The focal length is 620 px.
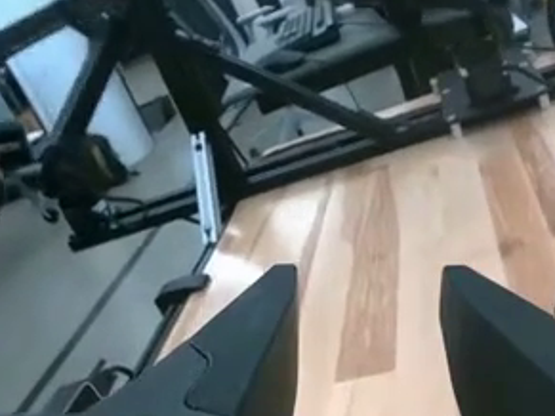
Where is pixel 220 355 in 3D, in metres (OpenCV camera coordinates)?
(-0.006, 0.017, 0.073)

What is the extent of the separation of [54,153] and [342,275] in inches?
20.05

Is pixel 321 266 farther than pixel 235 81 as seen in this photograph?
No

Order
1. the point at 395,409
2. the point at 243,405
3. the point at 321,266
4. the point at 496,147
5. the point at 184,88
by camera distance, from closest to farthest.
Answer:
the point at 243,405 → the point at 395,409 → the point at 321,266 → the point at 496,147 → the point at 184,88

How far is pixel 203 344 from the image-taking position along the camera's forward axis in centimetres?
7.7

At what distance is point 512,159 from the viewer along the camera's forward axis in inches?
24.90

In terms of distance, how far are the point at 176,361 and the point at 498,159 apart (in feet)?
2.06

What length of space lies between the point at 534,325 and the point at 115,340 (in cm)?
261.7

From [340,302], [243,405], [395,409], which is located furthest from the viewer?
[340,302]

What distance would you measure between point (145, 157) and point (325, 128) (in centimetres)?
347.5

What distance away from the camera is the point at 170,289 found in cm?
68.1

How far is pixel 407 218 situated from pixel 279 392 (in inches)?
21.60

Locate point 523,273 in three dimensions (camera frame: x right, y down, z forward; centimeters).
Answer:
(18.8, 5.0, 46.4)

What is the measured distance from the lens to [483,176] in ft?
2.05

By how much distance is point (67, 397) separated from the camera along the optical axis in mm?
479

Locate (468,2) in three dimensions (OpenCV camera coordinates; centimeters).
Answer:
(16.4, -17.5, 51.4)

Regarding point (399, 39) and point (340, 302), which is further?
point (399, 39)

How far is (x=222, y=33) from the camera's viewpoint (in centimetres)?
349.3

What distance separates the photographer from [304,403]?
443 mm

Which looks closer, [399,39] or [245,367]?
[245,367]

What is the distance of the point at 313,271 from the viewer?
1.976 ft

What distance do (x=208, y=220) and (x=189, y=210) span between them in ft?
0.35

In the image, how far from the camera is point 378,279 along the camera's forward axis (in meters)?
0.54
